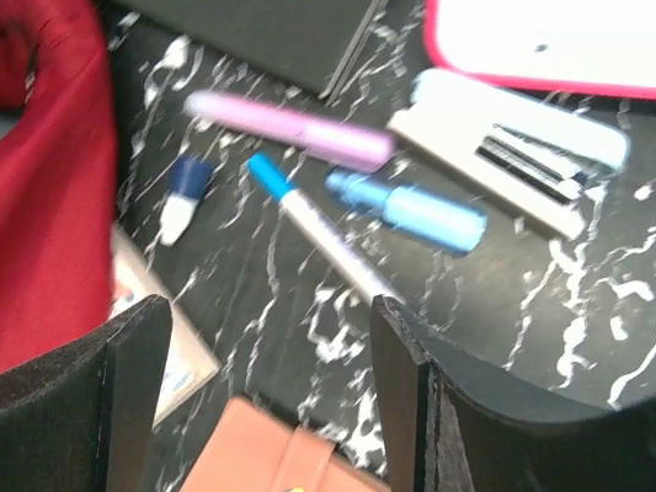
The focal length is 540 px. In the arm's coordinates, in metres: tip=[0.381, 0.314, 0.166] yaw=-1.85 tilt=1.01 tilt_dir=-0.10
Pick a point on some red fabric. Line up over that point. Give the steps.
Red fabric: at (9, 283)
Going straight down, the gripper lands at: (353, 305)
Error right in the picture ≈ -0.161 m
Error up in the picture ≈ 0.013 m
Picture right, in the arm's axes = (cos(yaw), sin(yaw)) = (cos(-1.85), sin(-1.85)) = (-0.276, -0.961)
Picture up, in the arm's axes = (-sin(yaw), cos(yaw)) = (0.961, -0.276)
Move = error right · picture right + error up · picture up = -0.161 · (-0.276, -0.961) + 0.013 · (0.961, -0.276) = (0.057, 0.151) m
New position = tip + move = (0.381, 0.314) + (0.057, 0.151) = (0.438, 0.465) m
Length of the move = √(0.057² + 0.151²) = 0.161 m
Already lined up (within 0.02 m)? 0.161 ≥ 0.02, so no
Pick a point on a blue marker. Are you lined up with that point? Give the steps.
Blue marker: at (408, 208)
Going straight down, the gripper lands at: (353, 305)
Error right in the picture ≈ 0.033 m
Error up in the picture ≈ 0.050 m
Picture right, in the arm's axes = (cos(yaw), sin(yaw)) = (cos(-1.85), sin(-1.85)) = (-0.276, -0.961)
Picture up, in the arm's axes = (-sin(yaw), cos(yaw)) = (0.961, -0.276)
Move = error right · picture right + error up · picture up = 0.033 · (-0.276, -0.961) + 0.050 · (0.961, -0.276) = (0.039, -0.046) m
New position = tip + move = (0.381, 0.314) + (0.039, -0.046) = (0.420, 0.268) m
Length of the move = √(0.039² + (-0.046)²) = 0.060 m
Lined up (within 0.02 m)? 0.060 ≥ 0.02, so no
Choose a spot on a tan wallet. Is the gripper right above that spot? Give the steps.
Tan wallet: at (270, 485)
Going straight down, the gripper lands at: (353, 305)
Error right in the picture ≈ -0.042 m
Error up in the picture ≈ -0.092 m
Picture right, in the arm's axes = (cos(yaw), sin(yaw)) = (cos(-1.85), sin(-1.85)) = (-0.276, -0.961)
Picture up, in the arm's axes = (-sin(yaw), cos(yaw)) = (0.961, -0.276)
Move = error right · picture right + error up · picture up = -0.042 · (-0.276, -0.961) + (-0.092) · (0.961, -0.276) = (-0.077, 0.066) m
New position = tip + move = (0.381, 0.314) + (-0.077, 0.066) = (0.304, 0.380) m
Length of the move = √((-0.077)² + 0.066²) = 0.101 m
Lined up (within 0.02 m)? 0.101 ≥ 0.02, so no
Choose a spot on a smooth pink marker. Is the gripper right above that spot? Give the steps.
Smooth pink marker: at (353, 146)
Going straight down, the gripper lands at: (353, 305)
Error right in the picture ≈ 0.007 m
Error up in the picture ≈ 0.082 m
Picture right, in the arm's axes = (cos(yaw), sin(yaw)) = (cos(-1.85), sin(-1.85)) = (-0.276, -0.961)
Picture up, in the arm's axes = (-sin(yaw), cos(yaw)) = (0.961, -0.276)
Move = error right · picture right + error up · picture up = 0.007 · (-0.276, -0.961) + 0.082 · (0.961, -0.276) = (0.077, -0.029) m
New position = tip + move = (0.381, 0.314) + (0.077, -0.029) = (0.458, 0.285) m
Length of the move = √(0.077² + (-0.029)²) = 0.082 m
Lined up (within 0.02 m)? 0.082 ≥ 0.02, so no
